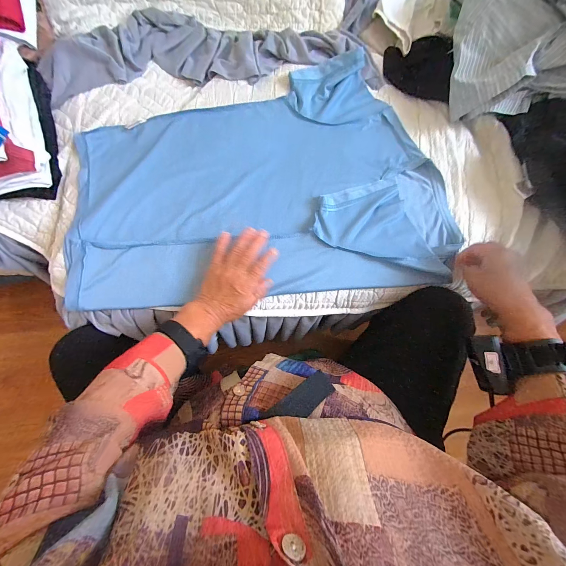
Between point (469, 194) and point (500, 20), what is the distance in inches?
10.21

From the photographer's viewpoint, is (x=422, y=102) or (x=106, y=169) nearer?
(x=106, y=169)

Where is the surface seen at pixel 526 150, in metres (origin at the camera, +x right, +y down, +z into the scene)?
(0.407, -0.222, 0.431)

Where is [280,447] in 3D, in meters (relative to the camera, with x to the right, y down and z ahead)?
(-0.002, 0.132, 0.206)

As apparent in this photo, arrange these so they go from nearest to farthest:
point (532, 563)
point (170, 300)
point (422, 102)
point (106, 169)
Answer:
1. point (532, 563)
2. point (170, 300)
3. point (106, 169)
4. point (422, 102)

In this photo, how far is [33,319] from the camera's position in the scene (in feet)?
2.885

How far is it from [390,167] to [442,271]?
20.9 cm

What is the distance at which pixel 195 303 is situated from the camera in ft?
1.212

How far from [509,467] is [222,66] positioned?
0.741 meters

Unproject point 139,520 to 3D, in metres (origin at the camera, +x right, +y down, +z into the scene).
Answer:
(-0.095, 0.158, 0.171)

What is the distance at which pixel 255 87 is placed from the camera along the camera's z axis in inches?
19.32

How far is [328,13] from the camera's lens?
0.513 metres

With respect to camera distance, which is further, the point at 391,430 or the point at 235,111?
the point at 235,111

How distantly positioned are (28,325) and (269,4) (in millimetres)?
1160

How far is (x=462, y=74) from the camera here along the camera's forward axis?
43.3cm

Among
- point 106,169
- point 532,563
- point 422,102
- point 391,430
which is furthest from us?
point 422,102

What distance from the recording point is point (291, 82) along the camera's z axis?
18.99 inches

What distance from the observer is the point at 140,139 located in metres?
0.475

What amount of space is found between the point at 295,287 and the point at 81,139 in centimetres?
48.4

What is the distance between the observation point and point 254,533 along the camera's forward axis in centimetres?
16.7

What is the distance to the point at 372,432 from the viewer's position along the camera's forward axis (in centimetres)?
23.4

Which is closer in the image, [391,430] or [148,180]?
[391,430]

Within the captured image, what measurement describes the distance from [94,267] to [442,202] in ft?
1.934
